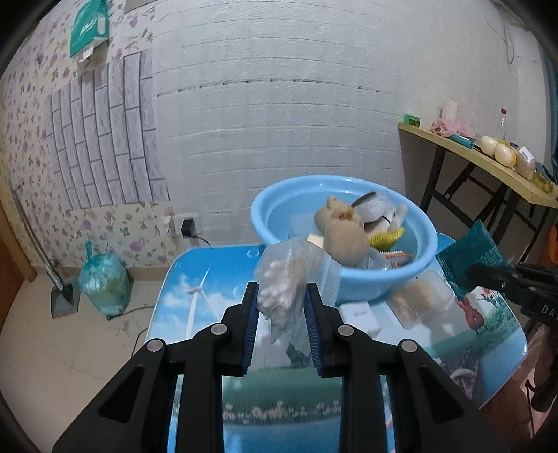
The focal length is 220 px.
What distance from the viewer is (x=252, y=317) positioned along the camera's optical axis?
90 millimetres

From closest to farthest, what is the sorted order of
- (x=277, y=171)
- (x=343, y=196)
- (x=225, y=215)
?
(x=343, y=196) → (x=277, y=171) → (x=225, y=215)

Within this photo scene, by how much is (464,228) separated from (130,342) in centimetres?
201.4

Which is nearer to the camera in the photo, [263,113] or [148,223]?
[263,113]

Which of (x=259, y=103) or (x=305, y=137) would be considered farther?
(x=305, y=137)

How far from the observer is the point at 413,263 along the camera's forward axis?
0.18 meters

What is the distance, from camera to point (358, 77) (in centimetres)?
55.4

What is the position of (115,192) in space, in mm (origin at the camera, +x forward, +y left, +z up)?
(681, 680, 167)

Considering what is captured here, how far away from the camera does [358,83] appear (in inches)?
22.33

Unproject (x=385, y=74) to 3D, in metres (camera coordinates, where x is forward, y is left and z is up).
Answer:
(0.541, -0.378, 0.573)

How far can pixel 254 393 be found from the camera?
16.8 centimetres

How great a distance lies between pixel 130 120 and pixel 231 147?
1.302 feet

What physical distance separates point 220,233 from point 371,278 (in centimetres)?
77.1

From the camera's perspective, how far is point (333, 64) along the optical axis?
52.5 centimetres

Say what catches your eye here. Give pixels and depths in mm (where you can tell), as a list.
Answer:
- white charger [359,314]: 218 mm
- tan plush toy [344,233]: 199 mm
- green bag [103,282]: 686 mm
- wooden side table [488,164]
- blue basin [349,282]

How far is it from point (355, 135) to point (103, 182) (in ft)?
3.33

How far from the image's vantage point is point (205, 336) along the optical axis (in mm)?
72

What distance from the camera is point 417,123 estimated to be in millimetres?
610
